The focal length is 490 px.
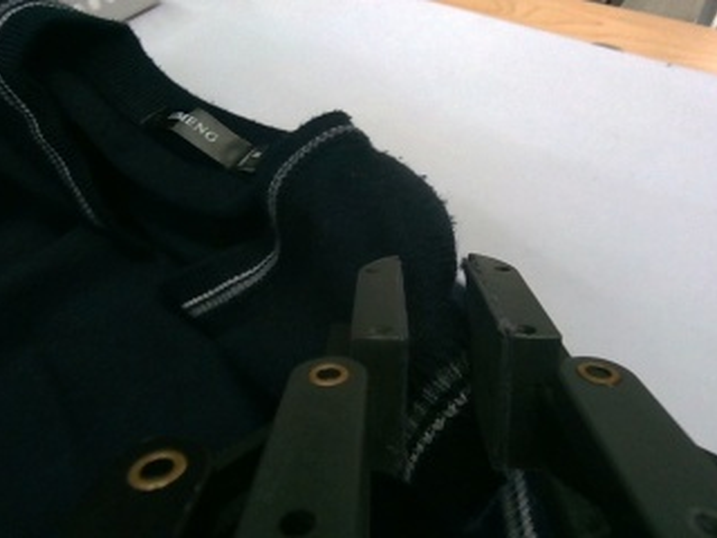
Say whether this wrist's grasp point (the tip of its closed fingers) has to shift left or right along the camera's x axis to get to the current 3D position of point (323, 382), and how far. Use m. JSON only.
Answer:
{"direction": "left", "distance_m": 0.021}

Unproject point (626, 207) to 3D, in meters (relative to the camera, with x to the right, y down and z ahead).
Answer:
(0.137, -0.031, 0.240)

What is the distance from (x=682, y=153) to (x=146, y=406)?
29.4 cm

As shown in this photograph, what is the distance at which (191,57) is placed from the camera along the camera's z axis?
389mm

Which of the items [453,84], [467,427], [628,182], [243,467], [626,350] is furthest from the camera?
[453,84]

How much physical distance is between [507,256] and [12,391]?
22.7 cm

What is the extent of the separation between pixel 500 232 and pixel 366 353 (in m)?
0.179

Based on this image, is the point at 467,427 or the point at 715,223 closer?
the point at 467,427

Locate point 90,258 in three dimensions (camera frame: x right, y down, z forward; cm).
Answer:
(-13.1, -0.5, 24.6)

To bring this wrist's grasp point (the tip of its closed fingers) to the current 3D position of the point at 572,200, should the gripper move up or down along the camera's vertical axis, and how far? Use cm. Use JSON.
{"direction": "up", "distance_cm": 4.4}

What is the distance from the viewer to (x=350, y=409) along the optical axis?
2.52 inches

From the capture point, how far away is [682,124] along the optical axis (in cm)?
26.9

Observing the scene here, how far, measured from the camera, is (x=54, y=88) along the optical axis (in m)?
0.229

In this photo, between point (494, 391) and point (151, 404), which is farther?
point (151, 404)

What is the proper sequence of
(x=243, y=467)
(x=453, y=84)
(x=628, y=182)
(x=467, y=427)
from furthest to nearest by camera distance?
(x=453, y=84) > (x=628, y=182) > (x=467, y=427) > (x=243, y=467)

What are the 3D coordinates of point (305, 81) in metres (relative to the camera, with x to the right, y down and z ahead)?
(-0.037, -0.133, 0.348)

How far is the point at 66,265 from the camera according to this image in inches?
9.53

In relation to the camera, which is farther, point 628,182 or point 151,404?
point 628,182

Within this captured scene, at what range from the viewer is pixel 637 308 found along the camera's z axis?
20.5 cm

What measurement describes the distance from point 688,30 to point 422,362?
1.347ft

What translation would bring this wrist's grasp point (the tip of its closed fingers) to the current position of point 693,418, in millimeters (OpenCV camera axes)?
(110, 48, 62)

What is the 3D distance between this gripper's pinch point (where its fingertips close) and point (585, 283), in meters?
0.137

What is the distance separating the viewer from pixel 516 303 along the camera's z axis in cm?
8.8

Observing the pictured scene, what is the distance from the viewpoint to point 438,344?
107 mm

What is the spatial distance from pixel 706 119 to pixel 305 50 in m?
0.276

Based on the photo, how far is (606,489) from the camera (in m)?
0.054

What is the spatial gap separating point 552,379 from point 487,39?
34.0cm
